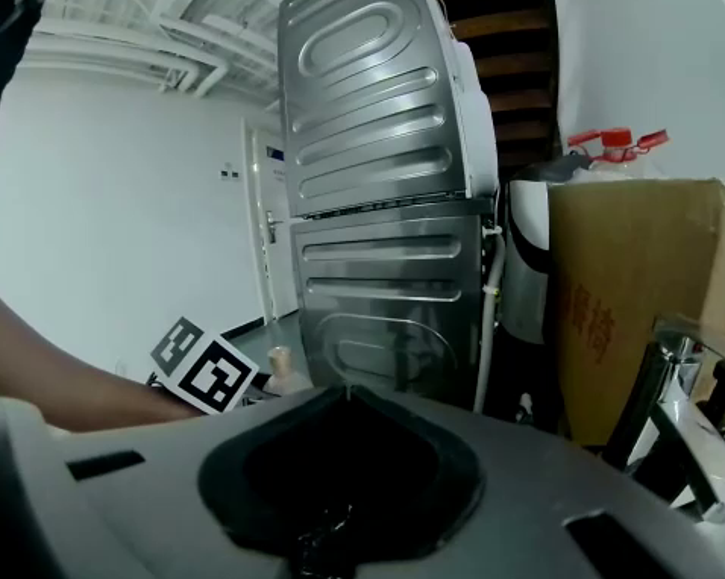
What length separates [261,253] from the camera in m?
2.110

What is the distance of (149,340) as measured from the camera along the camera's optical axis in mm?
1303

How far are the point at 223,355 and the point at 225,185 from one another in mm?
2107

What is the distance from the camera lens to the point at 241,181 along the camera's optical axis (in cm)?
184.1

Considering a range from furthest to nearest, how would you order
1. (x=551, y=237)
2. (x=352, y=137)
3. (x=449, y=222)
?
(x=551, y=237)
(x=352, y=137)
(x=449, y=222)

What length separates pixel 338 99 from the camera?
1.480ft

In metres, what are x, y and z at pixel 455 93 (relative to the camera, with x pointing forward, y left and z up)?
(0.358, -0.197, 0.394)

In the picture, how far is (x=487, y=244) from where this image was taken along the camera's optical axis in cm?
43.7

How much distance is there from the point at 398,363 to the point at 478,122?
22.95 inches

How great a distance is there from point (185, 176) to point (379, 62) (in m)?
1.812

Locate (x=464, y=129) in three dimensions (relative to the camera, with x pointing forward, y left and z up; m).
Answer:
(0.379, -0.210, 0.316)

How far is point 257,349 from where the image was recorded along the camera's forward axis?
1765 millimetres

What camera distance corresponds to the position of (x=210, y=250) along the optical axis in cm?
167.7

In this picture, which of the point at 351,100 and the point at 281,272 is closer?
the point at 351,100

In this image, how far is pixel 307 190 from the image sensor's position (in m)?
0.565

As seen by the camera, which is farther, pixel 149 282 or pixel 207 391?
pixel 149 282

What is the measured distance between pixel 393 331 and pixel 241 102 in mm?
2568

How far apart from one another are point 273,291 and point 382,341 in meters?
1.937

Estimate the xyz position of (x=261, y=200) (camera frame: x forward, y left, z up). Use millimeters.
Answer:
(2019, 984, 863)

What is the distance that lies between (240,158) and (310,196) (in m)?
1.859

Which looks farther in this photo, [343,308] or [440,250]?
[343,308]

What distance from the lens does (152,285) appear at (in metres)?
1.306

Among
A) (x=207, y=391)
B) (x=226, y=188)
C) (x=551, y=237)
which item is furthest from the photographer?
(x=226, y=188)
